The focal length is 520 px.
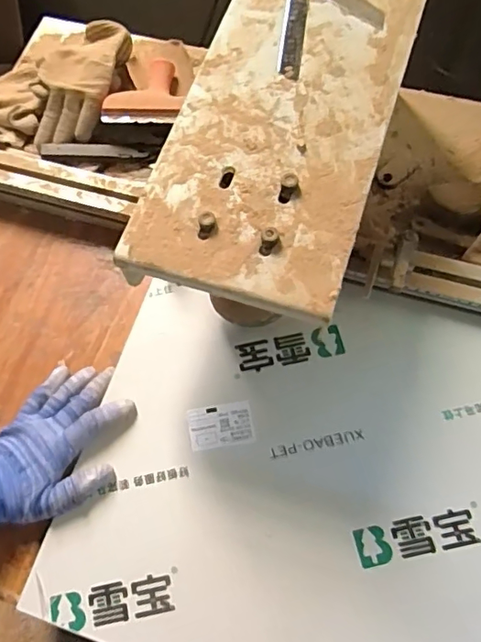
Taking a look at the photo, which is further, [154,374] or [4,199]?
[4,199]

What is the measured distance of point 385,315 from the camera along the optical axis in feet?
1.725

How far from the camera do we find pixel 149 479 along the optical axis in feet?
1.543

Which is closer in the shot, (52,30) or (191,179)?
(191,179)

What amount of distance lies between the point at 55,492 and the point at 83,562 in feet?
0.218

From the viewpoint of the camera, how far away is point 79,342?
54.3cm

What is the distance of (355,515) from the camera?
45.3 centimetres

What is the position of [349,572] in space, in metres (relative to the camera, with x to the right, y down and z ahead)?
(0.093, 0.215, 0.440)

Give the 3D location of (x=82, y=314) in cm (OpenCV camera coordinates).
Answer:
(-16.8, -0.7, 55.4)

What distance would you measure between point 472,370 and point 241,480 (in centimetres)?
24.1

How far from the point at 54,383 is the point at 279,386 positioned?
0.222m

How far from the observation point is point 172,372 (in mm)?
506

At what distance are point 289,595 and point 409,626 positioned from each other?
0.324 feet

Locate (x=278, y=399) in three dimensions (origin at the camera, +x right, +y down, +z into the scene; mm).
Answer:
(36, 75, 496)

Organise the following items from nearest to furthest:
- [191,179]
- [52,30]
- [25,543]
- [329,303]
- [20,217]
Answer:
[329,303]
[191,179]
[25,543]
[20,217]
[52,30]

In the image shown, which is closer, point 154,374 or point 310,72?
point 310,72

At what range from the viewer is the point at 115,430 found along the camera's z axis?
481mm

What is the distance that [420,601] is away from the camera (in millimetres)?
429

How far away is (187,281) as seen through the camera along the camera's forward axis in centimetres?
36.6

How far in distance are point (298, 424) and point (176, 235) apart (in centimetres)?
21.6

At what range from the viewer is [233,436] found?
0.485 m

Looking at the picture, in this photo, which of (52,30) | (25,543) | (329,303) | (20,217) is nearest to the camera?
(329,303)

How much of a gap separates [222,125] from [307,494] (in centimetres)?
31.8
